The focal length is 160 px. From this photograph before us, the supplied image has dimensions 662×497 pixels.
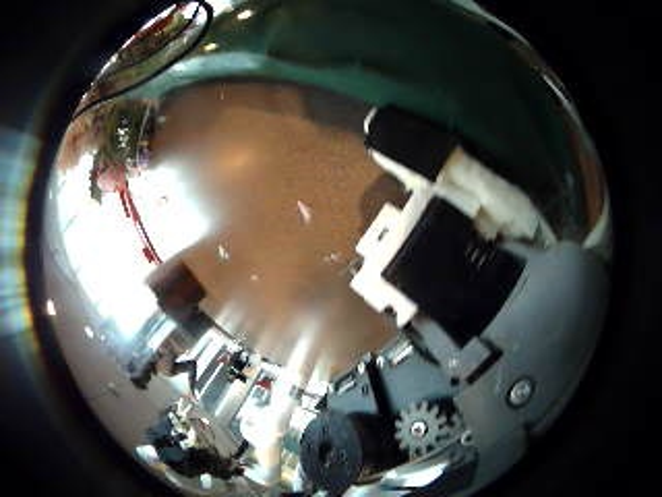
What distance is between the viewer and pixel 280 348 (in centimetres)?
26.1

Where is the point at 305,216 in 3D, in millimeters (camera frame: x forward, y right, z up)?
(77, -11, 14)

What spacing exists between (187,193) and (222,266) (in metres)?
0.08

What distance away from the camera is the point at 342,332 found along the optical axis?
0.13m

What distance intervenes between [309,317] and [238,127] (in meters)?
0.15

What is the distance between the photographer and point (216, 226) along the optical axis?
0.11 meters

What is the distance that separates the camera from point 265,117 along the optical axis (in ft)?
0.18

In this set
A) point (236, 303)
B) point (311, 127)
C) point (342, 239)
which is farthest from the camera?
point (236, 303)

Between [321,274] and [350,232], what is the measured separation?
36mm

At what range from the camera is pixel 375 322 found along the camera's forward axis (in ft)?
0.35

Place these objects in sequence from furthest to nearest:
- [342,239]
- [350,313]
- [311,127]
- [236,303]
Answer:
1. [236,303]
2. [350,313]
3. [342,239]
4. [311,127]

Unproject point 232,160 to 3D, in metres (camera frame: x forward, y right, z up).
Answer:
(0.073, -0.052, 0.047)

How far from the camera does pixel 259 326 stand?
21.8 centimetres

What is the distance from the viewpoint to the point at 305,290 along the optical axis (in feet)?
0.37

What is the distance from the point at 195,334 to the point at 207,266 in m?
1.55

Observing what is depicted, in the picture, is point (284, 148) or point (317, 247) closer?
point (284, 148)

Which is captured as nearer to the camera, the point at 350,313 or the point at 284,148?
the point at 284,148

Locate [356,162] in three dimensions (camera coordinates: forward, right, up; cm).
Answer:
(5.5, 1.2, 3.1)

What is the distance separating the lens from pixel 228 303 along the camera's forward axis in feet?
0.72

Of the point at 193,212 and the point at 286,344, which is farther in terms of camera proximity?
the point at 286,344

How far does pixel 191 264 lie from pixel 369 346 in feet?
0.91

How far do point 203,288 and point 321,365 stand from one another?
0.26 m

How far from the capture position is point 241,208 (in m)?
0.09
